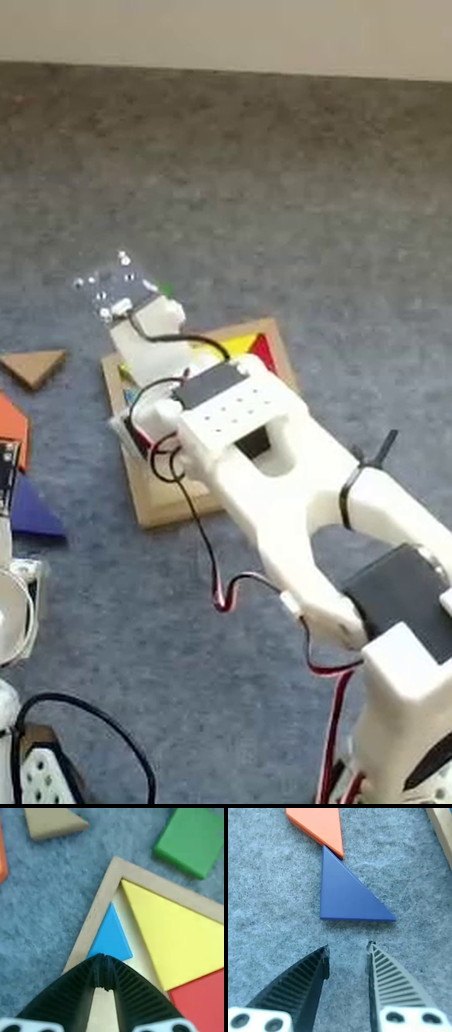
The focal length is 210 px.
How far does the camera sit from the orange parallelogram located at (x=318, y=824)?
~134 mm.
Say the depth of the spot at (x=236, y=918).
~143 mm.
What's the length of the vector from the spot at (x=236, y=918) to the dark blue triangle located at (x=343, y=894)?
~76 mm.
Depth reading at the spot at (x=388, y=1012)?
~73 mm.
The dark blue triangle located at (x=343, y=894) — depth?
~126 mm.
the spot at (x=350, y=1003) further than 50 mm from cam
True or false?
True.
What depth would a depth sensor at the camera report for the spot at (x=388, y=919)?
~126 mm.
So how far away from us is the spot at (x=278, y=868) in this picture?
~144 mm.
